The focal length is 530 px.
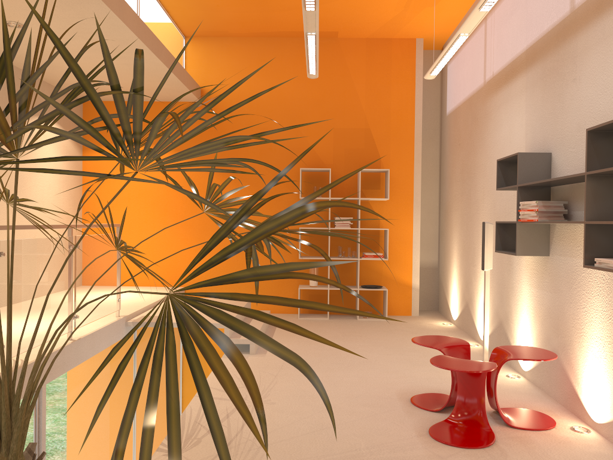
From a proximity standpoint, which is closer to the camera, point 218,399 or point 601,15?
point 601,15

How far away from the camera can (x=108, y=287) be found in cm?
483

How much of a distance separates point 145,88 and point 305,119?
2.14 m

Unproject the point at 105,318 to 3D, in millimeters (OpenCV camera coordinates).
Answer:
(-1914, 841, 5058)

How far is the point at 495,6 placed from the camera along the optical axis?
17.7 ft

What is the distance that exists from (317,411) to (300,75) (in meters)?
5.06

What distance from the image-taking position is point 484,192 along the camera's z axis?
565 cm

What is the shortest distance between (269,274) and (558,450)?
266cm

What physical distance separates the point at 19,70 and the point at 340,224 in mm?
4173

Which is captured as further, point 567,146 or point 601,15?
point 567,146

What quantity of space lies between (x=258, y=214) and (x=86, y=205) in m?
5.13

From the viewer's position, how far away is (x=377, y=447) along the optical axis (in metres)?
3.06

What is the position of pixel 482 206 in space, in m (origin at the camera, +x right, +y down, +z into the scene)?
(1.90, -0.25, 5.73)

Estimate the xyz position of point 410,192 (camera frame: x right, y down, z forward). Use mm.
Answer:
(1452, -520, 7380)

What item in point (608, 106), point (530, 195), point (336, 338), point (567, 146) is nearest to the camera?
point (608, 106)

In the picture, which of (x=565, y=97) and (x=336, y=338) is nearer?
(x=565, y=97)

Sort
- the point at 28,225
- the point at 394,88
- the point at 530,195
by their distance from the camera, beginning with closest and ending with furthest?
the point at 28,225, the point at 530,195, the point at 394,88

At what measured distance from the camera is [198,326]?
47.9 inches

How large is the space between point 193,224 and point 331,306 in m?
6.49

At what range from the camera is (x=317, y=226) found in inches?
292

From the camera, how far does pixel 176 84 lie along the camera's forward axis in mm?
6473

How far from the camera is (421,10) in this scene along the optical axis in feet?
20.9

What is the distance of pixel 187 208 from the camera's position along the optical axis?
7449 mm
